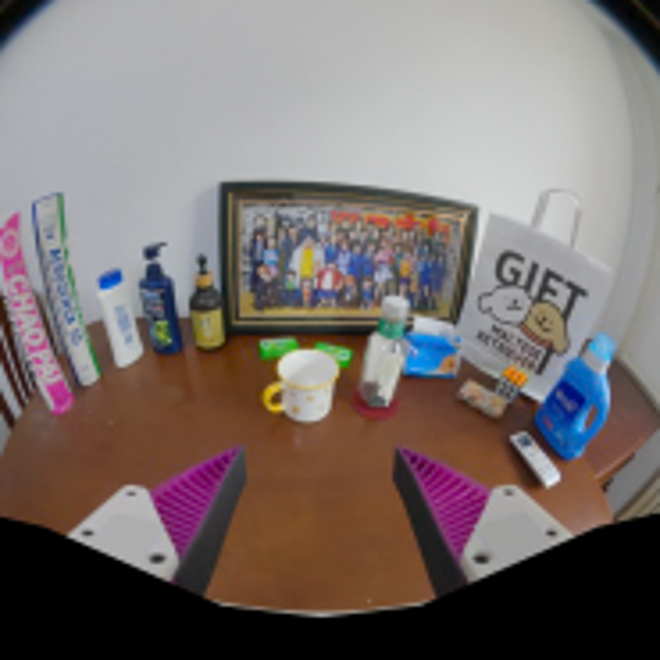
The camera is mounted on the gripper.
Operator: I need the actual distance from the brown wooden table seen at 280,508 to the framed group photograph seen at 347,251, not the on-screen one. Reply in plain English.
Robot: Measured point to point, the brown wooden table seen at 280,508 and the framed group photograph seen at 347,251 are 20.8 inches apart.
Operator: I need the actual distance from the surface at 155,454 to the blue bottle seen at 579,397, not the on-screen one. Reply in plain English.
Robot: Measured point to point, the surface at 155,454 and the blue bottle seen at 579,397 are 28.8 inches apart.
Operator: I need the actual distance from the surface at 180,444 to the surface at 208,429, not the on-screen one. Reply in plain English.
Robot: Measured point to point, the surface at 180,444 and the surface at 208,429 are 2.2 inches apart.
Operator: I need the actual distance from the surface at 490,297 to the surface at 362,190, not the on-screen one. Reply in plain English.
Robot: Measured point to point, the surface at 490,297 and the surface at 362,190 are 14.1 inches apart.
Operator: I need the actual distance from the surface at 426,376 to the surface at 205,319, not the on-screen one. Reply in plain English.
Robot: Measured point to point, the surface at 426,376 and the surface at 205,319 are 18.6 inches apart.
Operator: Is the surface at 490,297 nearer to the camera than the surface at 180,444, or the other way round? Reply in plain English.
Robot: Of the surface at 180,444 and the surface at 490,297, the shallower in depth is the surface at 180,444.
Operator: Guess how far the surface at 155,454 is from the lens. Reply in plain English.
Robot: Seen from the camera, the surface at 155,454 lies at a depth of 15.8 inches.
